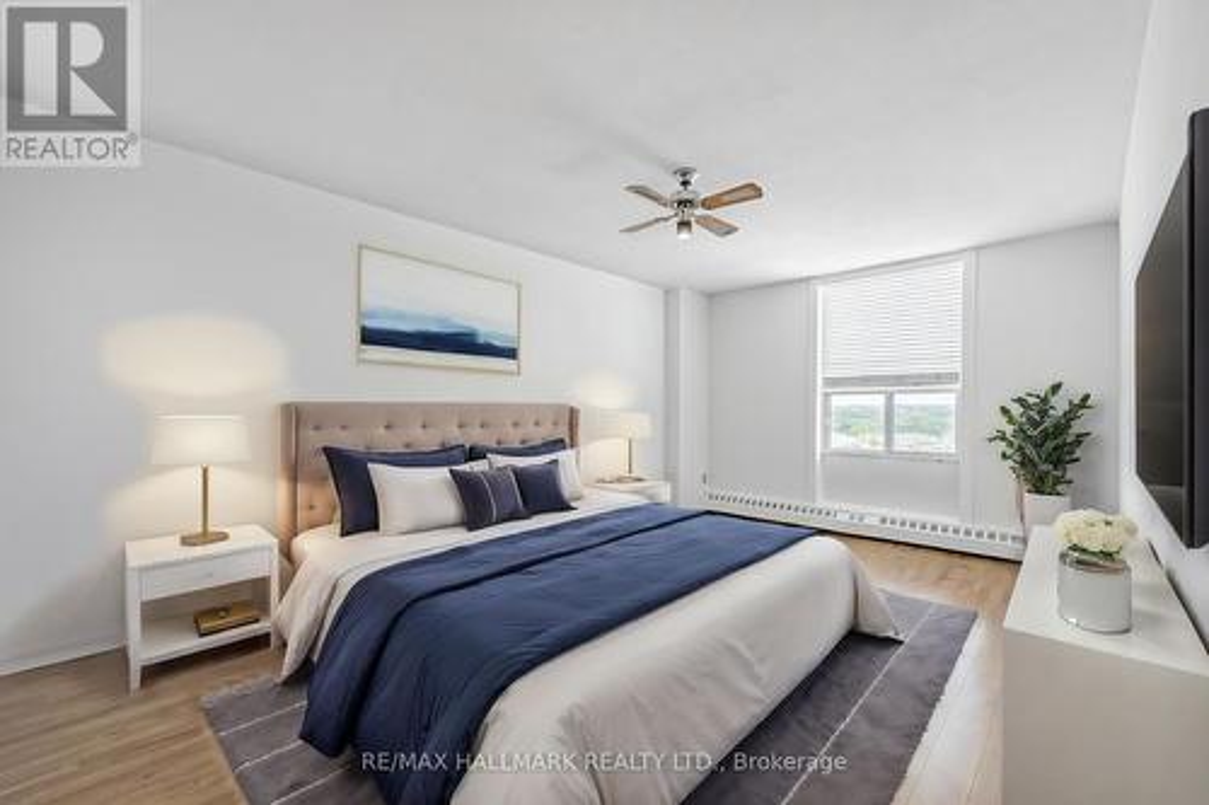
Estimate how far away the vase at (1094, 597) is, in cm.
146.7
